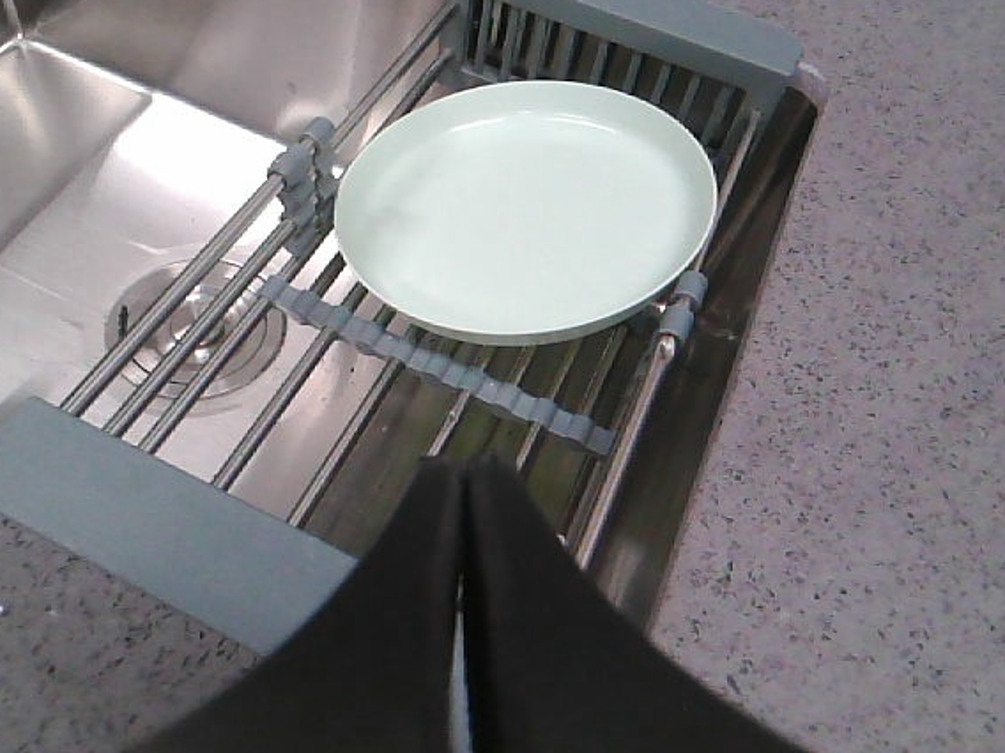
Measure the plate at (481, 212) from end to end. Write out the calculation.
Physical size ≈ 17.1 cm
Edge pixels: (335, 212), (713, 212)
Apparent size = 713 - 335 = 378 px
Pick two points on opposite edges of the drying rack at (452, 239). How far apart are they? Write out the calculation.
Physical size ≈ 18.8 cm
Edge pixels: (273, 162), (685, 341)
Apparent size = √((685 - 273)² + (341 - 162)²) = 449 px
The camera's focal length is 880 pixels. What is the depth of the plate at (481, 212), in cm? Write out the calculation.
Depth = focal length × physical size / apparent size = 880 × 17.1 / 378 = 39.8 cm
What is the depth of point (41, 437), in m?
0.27
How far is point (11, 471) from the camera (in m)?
0.27
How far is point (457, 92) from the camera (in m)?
0.47
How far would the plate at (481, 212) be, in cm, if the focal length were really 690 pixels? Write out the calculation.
Depth = focal length × physical size / apparent size = 690 × 17.1 / 378 = 31.2 cm
